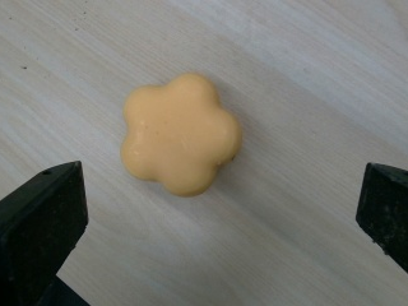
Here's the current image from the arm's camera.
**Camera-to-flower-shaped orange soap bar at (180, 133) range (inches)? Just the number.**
5

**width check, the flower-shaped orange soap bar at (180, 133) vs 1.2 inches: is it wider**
yes

